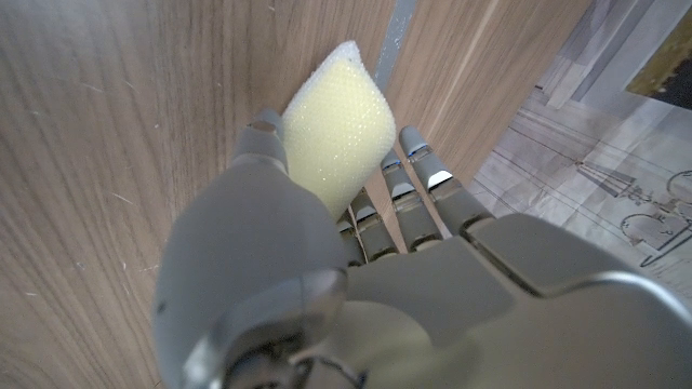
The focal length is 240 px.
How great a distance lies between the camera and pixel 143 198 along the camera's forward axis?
0.549 ft

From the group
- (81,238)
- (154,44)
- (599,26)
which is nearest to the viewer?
(154,44)

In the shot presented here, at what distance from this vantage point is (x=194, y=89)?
5.70 inches

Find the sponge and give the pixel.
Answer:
(337, 123)

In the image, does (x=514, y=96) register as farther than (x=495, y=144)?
No

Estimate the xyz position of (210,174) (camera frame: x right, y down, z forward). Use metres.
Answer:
(-0.098, -0.018, 0.180)

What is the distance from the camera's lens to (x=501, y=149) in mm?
367

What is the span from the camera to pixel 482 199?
0.39m

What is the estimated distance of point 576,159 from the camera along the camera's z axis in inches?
11.53

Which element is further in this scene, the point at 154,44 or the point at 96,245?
the point at 96,245

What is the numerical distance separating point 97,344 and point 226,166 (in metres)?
0.21

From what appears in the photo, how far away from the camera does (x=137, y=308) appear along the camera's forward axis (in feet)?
0.73

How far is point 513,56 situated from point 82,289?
45.4cm

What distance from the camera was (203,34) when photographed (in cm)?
13.2

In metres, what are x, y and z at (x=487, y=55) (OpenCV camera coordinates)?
(0.152, -0.139, 0.250)

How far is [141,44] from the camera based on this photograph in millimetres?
123

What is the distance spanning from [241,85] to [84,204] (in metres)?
0.12

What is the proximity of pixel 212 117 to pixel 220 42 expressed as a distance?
0.04m
